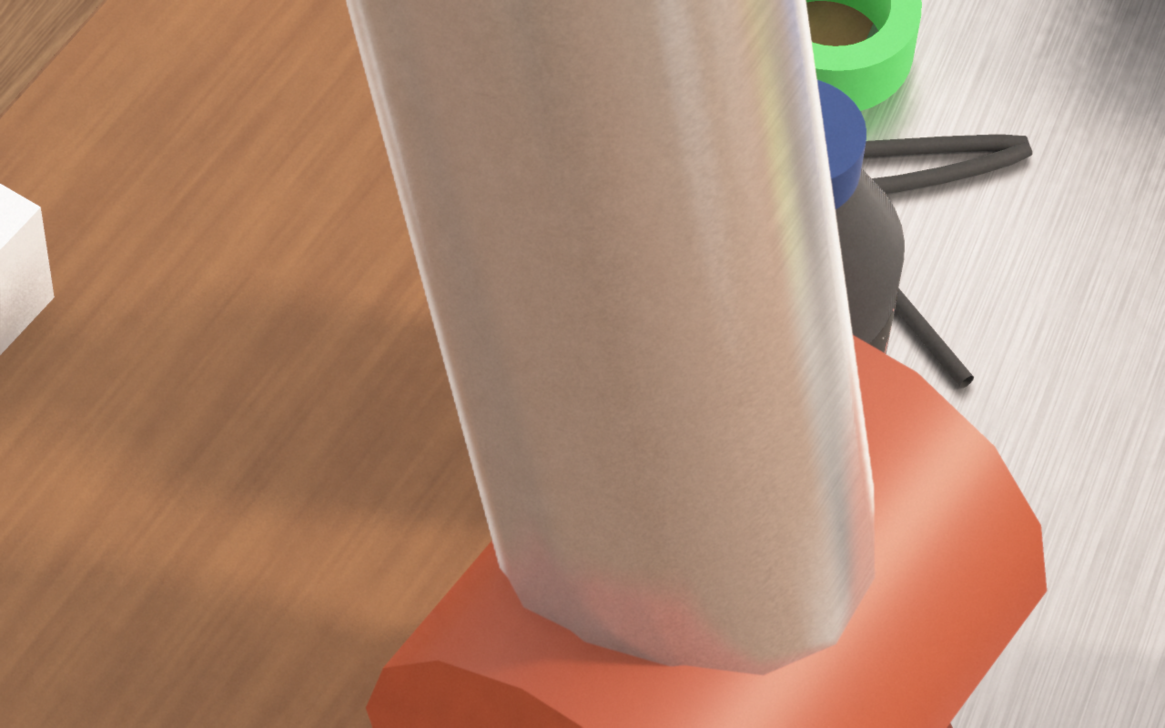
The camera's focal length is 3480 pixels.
<question>Of the spot at x=479, y=568 and the spot at x=554, y=77, which one is farther from the camera?</question>
<answer>spot at x=479, y=568</answer>
<question>Of the spot at x=733, y=668 and the spot at x=999, y=664, which one is farther from the camera?</question>
<answer>spot at x=999, y=664</answer>
<question>How far does the spot at x=777, y=534 lie from the point of view of this shot? (in m) Round it.</question>
<answer>0.65</answer>
